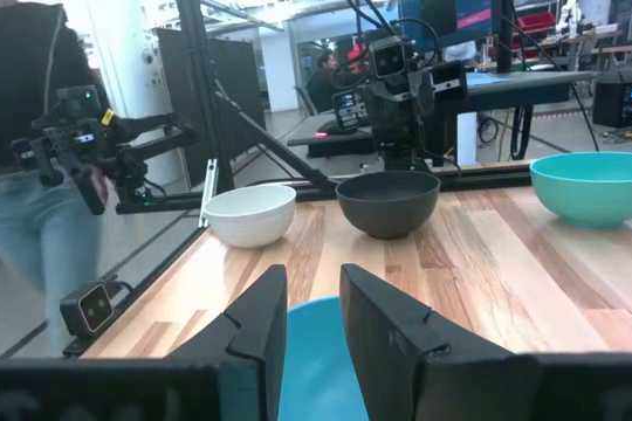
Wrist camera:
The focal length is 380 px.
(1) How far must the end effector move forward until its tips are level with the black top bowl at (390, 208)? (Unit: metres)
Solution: 0.378 m
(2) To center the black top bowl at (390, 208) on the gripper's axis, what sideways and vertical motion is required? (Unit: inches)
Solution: 5.5 in to the right, then 4.6 in down
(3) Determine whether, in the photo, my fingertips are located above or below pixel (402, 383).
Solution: above
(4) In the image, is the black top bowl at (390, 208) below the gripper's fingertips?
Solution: no
